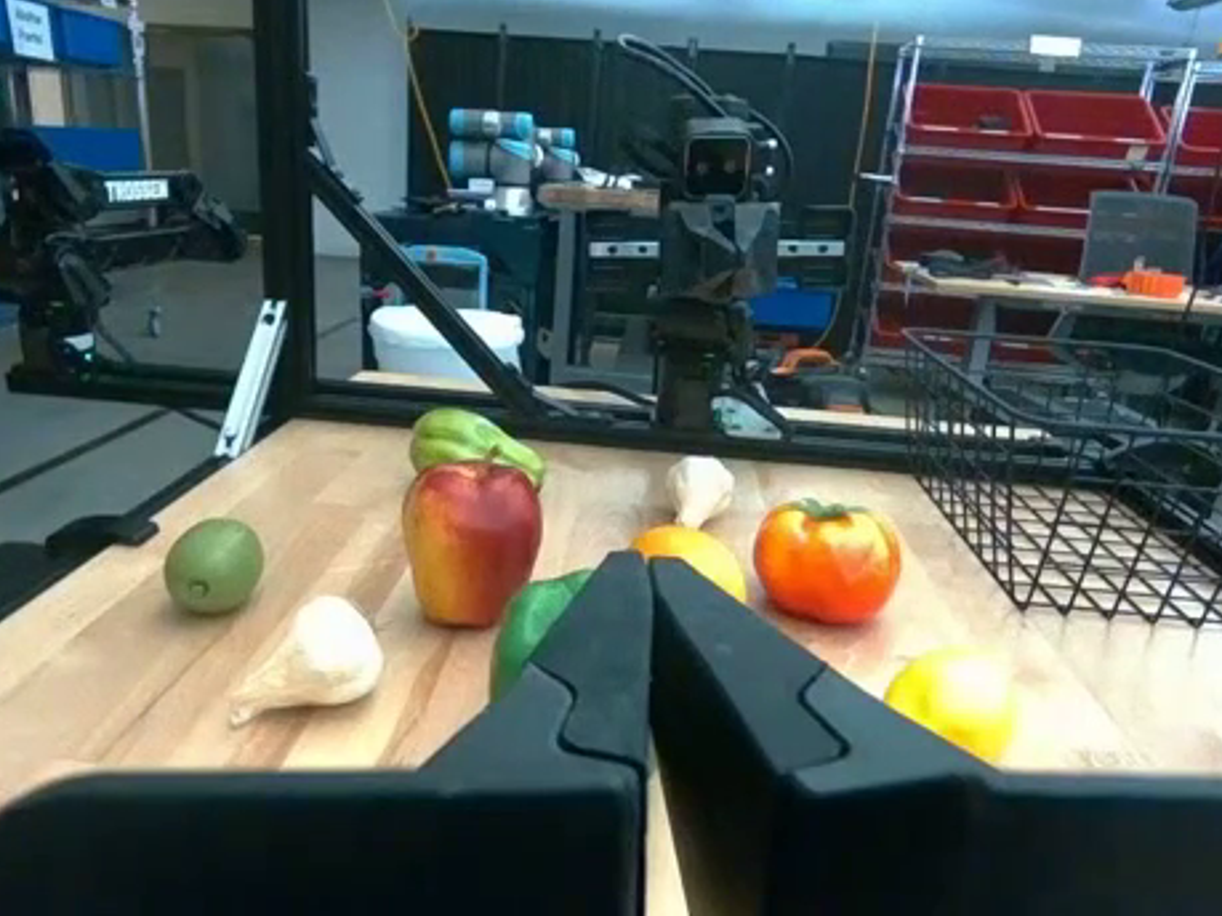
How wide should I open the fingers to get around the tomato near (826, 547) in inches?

3.1 in

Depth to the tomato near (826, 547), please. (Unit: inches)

18.6 in

